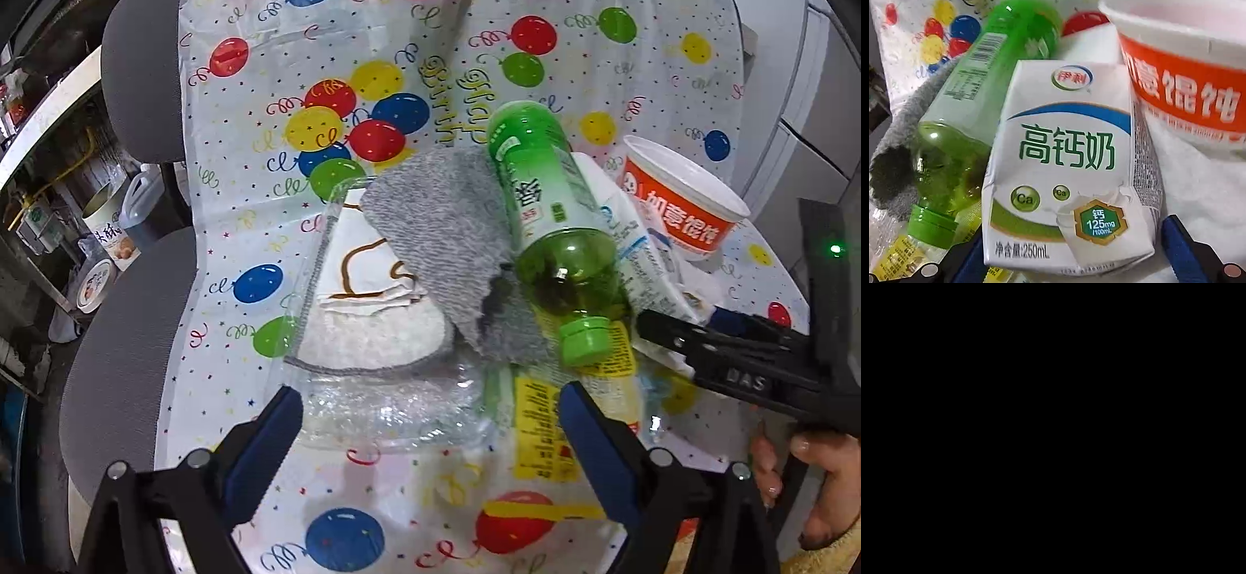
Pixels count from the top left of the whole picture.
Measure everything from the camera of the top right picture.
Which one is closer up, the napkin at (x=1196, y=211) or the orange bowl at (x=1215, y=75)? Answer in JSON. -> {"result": "orange bowl"}
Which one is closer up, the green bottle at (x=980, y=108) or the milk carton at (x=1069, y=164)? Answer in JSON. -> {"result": "milk carton"}
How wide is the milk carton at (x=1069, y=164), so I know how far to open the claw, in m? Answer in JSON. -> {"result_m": 0.077}
